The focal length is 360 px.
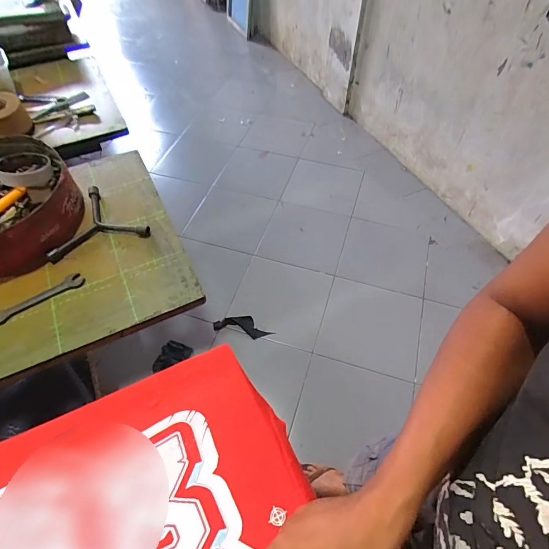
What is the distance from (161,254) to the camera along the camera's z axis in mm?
574

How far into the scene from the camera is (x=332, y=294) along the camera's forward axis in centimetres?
157.3

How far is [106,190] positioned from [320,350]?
1026mm

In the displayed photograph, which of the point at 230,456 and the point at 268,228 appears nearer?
the point at 230,456

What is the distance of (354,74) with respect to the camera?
2.17m

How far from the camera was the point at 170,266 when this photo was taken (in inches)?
21.83

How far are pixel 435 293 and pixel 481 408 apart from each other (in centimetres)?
136.0

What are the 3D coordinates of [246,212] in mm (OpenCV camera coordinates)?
(-155, -338, 1979)

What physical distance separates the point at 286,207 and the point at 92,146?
124.3 centimetres

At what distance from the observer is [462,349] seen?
0.33 m

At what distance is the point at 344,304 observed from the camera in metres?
1.55

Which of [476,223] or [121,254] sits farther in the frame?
[476,223]

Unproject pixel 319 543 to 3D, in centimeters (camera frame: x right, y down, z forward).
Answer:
(3.3, 19.8, 26.5)

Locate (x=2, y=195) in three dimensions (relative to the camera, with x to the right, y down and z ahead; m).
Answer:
(-0.442, -0.128, 0.586)

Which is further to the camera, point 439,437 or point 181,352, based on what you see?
point 181,352

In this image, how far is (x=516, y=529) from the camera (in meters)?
0.24

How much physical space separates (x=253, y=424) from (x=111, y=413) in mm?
166

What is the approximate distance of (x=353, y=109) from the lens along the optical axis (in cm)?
240.8

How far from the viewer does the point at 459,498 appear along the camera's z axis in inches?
11.78

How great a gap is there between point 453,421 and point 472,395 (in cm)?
2.8

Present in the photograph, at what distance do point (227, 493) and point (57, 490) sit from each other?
0.574 feet

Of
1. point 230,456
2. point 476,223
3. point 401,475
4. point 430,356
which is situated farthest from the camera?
point 476,223

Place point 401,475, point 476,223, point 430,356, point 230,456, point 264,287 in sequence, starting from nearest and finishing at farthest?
point 401,475, point 230,456, point 430,356, point 264,287, point 476,223
